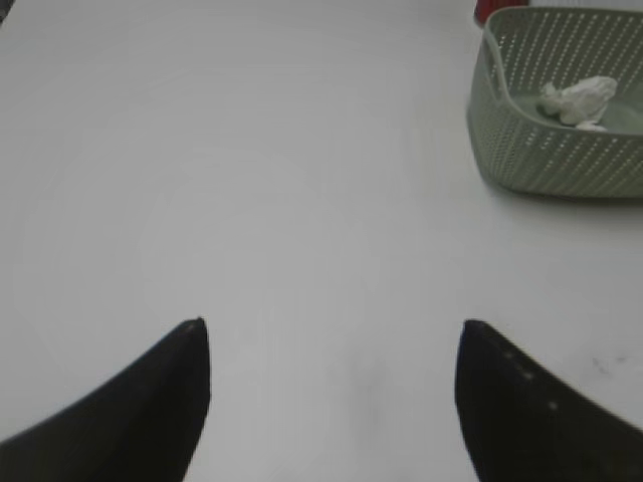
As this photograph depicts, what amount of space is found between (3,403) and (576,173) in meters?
0.436

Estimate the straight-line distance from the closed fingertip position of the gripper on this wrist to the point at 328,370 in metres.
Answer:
0.231

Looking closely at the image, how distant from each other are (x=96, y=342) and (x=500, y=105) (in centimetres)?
35.1

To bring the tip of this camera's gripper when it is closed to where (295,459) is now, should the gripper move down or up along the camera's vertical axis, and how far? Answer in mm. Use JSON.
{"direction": "down", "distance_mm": 112}

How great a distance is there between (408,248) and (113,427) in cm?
34.2

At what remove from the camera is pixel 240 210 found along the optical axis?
418 millimetres

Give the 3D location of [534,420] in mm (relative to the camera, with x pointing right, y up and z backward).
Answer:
(34, -31, -80)

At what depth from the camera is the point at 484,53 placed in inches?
16.89

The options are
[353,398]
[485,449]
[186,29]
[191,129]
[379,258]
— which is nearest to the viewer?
[485,449]

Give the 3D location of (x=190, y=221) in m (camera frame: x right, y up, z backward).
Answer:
(-0.112, 0.005, -0.411)

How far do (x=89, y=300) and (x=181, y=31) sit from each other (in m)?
0.330

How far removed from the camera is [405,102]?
49.6 centimetres

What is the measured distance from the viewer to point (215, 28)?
557 mm

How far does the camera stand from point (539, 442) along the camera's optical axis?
0.256 ft

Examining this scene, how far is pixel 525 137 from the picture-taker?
37.8 cm

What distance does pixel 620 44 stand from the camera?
443 mm

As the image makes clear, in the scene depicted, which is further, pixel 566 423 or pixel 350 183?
pixel 350 183

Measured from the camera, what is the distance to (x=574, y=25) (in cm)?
44.1

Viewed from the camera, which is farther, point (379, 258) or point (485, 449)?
point (379, 258)

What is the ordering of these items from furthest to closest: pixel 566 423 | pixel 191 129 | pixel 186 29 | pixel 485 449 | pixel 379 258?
1. pixel 186 29
2. pixel 191 129
3. pixel 379 258
4. pixel 485 449
5. pixel 566 423

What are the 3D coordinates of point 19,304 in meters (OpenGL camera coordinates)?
(-0.222, -0.057, -0.363)

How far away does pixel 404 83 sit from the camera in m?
0.512

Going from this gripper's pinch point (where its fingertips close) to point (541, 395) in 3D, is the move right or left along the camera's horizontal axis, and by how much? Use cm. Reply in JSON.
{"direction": "right", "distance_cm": 3.4}

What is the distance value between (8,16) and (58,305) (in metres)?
0.394

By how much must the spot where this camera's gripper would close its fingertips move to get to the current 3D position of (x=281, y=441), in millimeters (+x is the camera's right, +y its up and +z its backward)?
(-29, -103, -194)

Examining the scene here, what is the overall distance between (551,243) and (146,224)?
332 millimetres

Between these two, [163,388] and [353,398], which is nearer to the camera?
[163,388]
